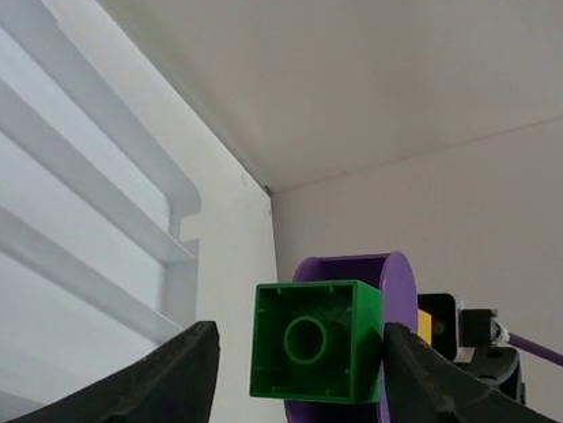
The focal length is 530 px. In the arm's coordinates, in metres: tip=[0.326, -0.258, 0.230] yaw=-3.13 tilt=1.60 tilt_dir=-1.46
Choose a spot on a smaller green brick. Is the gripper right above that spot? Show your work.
Smaller green brick: pixel (317, 335)
Going straight down, the gripper lands at: (306, 332)
Error right in the image ~ 0.000 m
Error up in the image ~ -0.003 m
Image right, in the arm's axes = (cos(yaw), sin(yaw)) = (cos(-3.13), sin(-3.13)) = (-1.000, -0.012)
Image up, in the arm's axes = (-sin(yaw), cos(yaw)) = (0.012, -1.000)
Move = error right * image right + error up * image up = 0.000 * (-1.000, -0.012) + (-0.003) * (0.012, -1.000) = (0.000, 0.003) m
Goal = tip + move = (0.326, -0.258) + (0.000, 0.003) = (0.326, -0.255) m
Distance to move = sqrt(0.000**2 + 0.003**2) = 0.003 m
Lined up (within 0.02 m)? 0.003 < 0.02, so yes
